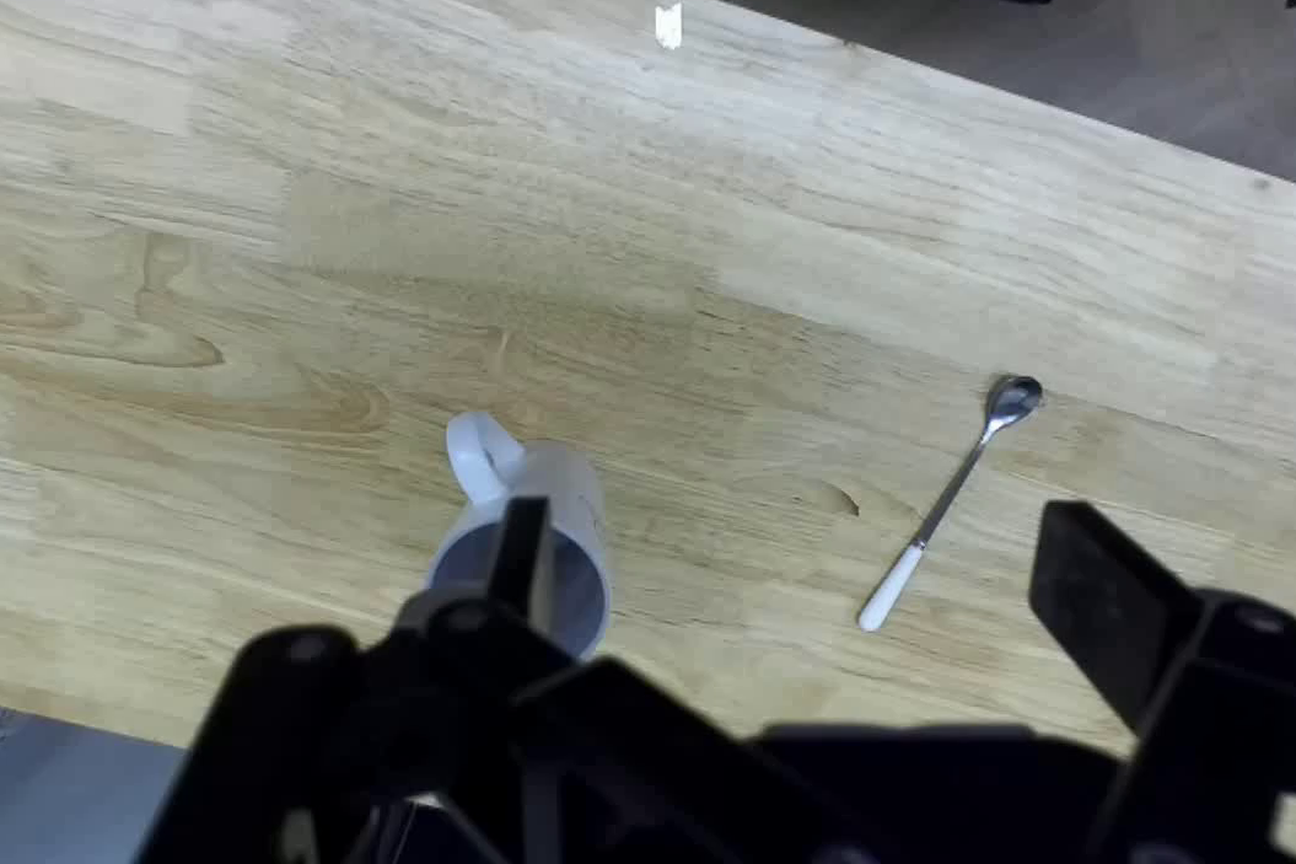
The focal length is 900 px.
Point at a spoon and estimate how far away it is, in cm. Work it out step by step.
Position in the image: (1015, 392)
Endpoints: (858, 616), (1028, 377)
Size in the image = √((1028 - 858)² + (616 - 377)²) = 293 px
Physical size ≈ 17.1 cm
Depth = focal length · physical size / size in the image = 900 · 17.1 / 293 = 52.5 cm
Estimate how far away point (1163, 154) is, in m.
0.464
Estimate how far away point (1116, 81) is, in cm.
120.2
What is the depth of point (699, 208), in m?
0.476
